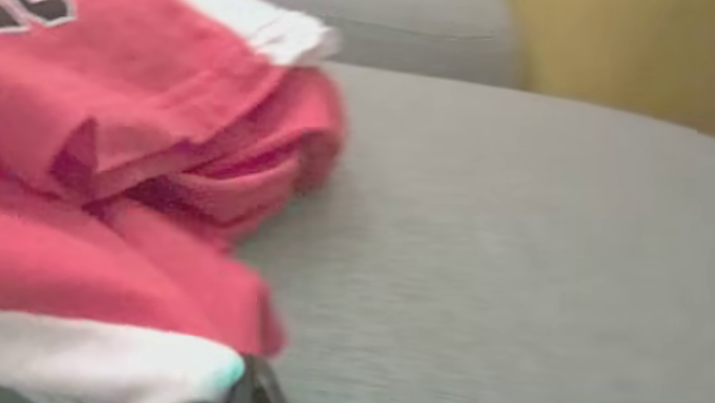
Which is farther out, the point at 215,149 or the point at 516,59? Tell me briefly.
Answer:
the point at 516,59
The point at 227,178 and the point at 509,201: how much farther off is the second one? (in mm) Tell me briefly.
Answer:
Roughly 95 mm farther from the camera.
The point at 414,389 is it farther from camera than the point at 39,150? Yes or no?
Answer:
Yes
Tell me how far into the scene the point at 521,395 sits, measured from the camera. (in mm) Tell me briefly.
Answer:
Estimated at 192 mm.
